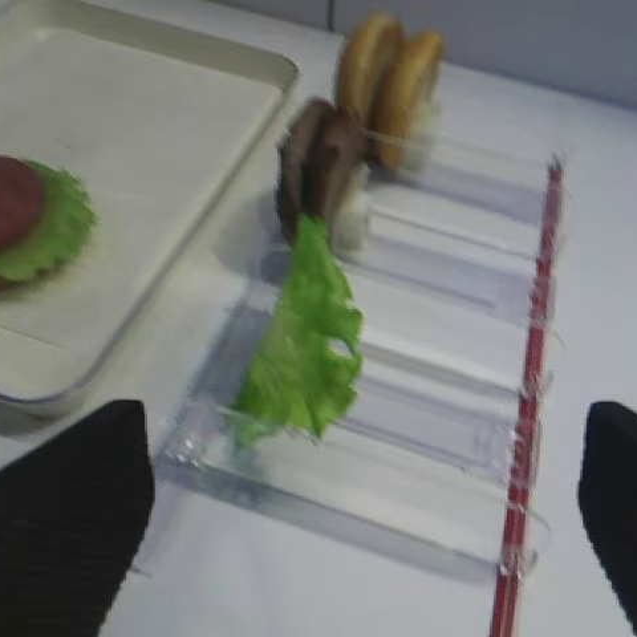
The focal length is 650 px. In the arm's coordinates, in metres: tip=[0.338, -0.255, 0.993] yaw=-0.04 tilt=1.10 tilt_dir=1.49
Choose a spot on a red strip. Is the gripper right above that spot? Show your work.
Red strip: at (504, 613)
Spot straight below the gripper: below the image
Error right in the image ~ 0.078 m
Error up in the image ~ 0.036 m
Image right, in the arm's axes = (cos(yaw), sin(yaw)) = (cos(-0.04), sin(-0.04)) = (0.999, -0.040)
Image up, in the arm's axes = (-sin(yaw), cos(yaw)) = (0.040, 0.999)
Move = error right * image right + error up * image up = 0.078 * (0.999, -0.040) + 0.036 * (0.040, 0.999) = (0.079, 0.033) m
Target = tip + move = (0.338, -0.255) + (0.079, 0.033) = (0.417, -0.222) m
Distance to move = sqrt(0.079**2 + 0.033**2) = 0.086 m
Lined up (within 0.02 m)? 0.086 >= 0.02, so no
